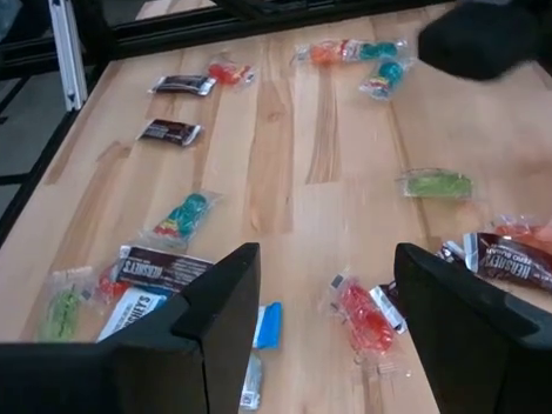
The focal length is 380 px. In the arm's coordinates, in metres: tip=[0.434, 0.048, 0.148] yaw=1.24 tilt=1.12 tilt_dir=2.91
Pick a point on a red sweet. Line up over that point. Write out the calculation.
Red sweet: at (362, 311)
Where the gripper would land: (373, 407)
Offset right in the picture ≈ 0.000 m
Offset up in the picture ≈ 0.051 m
Picture right, in the arm's axes = (cos(yaw), sin(yaw)) = (cos(1.24), sin(1.24)) = (0.325, 0.946)
Picture up, in the arm's axes = (-sin(yaw), cos(yaw)) = (-0.946, 0.325)
Move = offset right × picture right + offset up × picture up = 0.000 × (0.325, 0.946) + 0.051 × (-0.946, 0.325) = (-0.048, 0.017) m
Target = tip + move = (0.434, 0.048) + (-0.048, 0.017) = (0.386, 0.065) m
Distance to move = √((-0.048)² + 0.017²) = 0.051 m
Lined up before moving (within 0.02 m)? 0.051 ≥ 0.02, so no
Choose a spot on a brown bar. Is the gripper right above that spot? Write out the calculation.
Brown bar: at (522, 264)
Where the gripper would land: (373, 407)
Offset right in the picture ≈ 0.102 m
Offset up in the picture ≈ 0.072 m
Picture right, in the arm's axes = (cos(yaw), sin(yaw)) = (cos(1.24), sin(1.24)) = (0.325, 0.946)
Picture up, in the arm's axes = (-sin(yaw), cos(yaw)) = (-0.946, 0.325)
Move = offset right × picture right + offset up × picture up = 0.102 × (0.325, 0.946) + 0.072 × (-0.946, 0.325) = (-0.035, 0.120) m
Target = tip + move = (0.434, 0.048) + (-0.035, 0.120) = (0.399, 0.168) m
Distance to move = √((-0.035)² + 0.120²) = 0.125 m
Lined up (within 0.02 m)? 0.125 ≥ 0.02, so no
